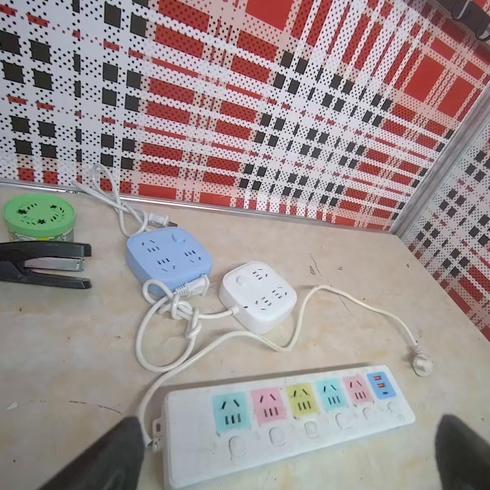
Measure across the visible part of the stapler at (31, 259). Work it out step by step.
Real span ≈ 4.3 cm
Edge pixels: (29, 283), (33, 241)
Span in pixels = √((33 − 29)² + (283 − 241)²) = 42 px
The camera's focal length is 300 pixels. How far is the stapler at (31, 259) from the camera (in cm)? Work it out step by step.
Distance = focal length × real span ÷ span in pixels = 300 × 4.3 ÷ 42 = 30.7 cm
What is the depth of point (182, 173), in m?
0.589
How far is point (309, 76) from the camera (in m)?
0.550
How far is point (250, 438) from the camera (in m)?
0.290
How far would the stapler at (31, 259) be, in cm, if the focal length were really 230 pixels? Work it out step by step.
Distance = focal length × real span ÷ span in pixels = 230 × 4.3 ÷ 42 = 23.5 cm
